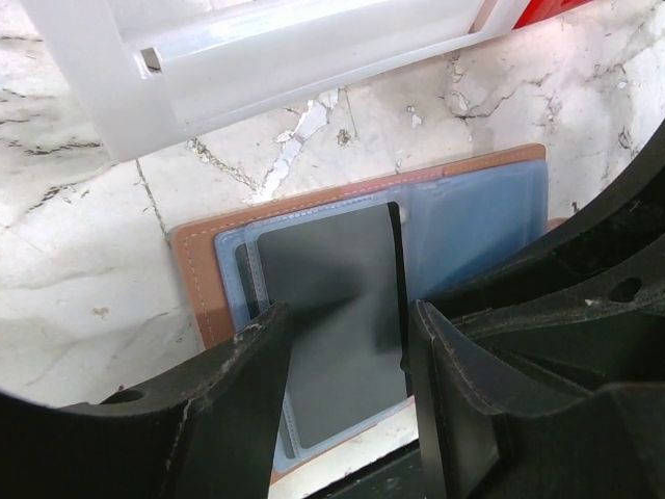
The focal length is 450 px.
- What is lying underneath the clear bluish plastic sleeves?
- A brown stitched cover
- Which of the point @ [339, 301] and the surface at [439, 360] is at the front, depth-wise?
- The surface at [439, 360].
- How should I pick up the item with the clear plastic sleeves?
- Grip it gently by its edges so the thin plastic sleeves don't crease or tear.
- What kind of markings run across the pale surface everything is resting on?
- Dark, marble-like veins and cracks
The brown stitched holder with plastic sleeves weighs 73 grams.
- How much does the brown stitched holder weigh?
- 73 grams
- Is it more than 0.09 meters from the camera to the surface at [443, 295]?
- Yes.
